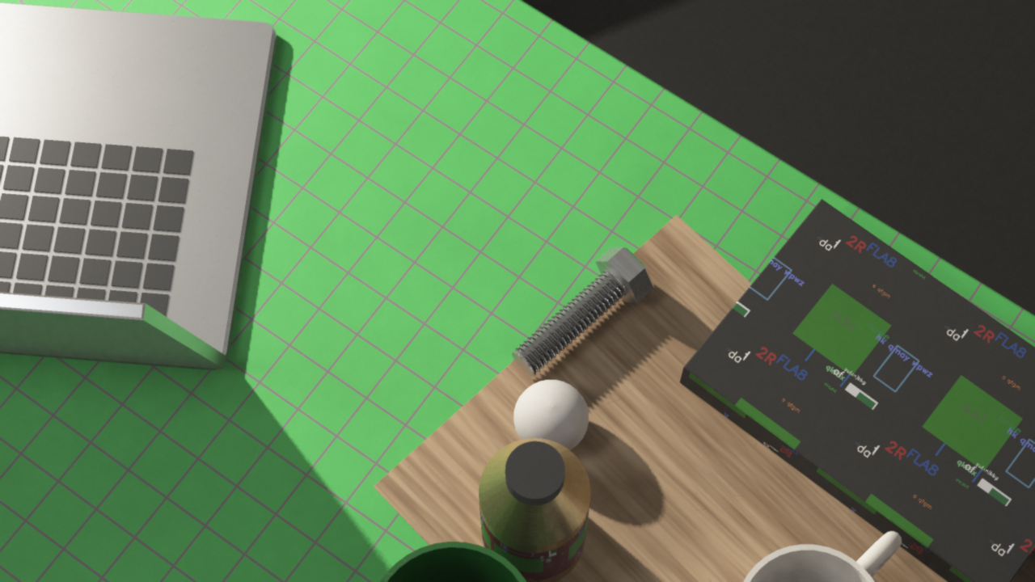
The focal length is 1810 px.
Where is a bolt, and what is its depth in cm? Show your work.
Pixel: (586, 308)
Edge pixels: (519, 366), (640, 261)
Span in pixels = sqrt((640 - 519)^2 + (366 - 261)^2) = 160 px
Real span ≈ 9.4 cm
Depth = focal length * real span / span in pixels = 1810 * 9.4 / 160 = 106.3 cm
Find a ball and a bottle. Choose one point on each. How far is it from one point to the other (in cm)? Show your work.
Ball: pixel (551, 413), depth ≈ 101.1 cm
Bottle: pixel (535, 508), depth ≈ 91.6 cm
Difference in the image plane ≈ 4.3 cm
Depth difference = 101.1 - 91.6 = 9.5 cm
Total distance = sqrt(difference in the image plane^2 + depth difference^2) = sqrt(4.3^2 + 9.5^2) = 10.4 cm
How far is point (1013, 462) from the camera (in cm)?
101.4
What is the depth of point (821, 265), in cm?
105.9
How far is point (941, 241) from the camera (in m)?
1.93
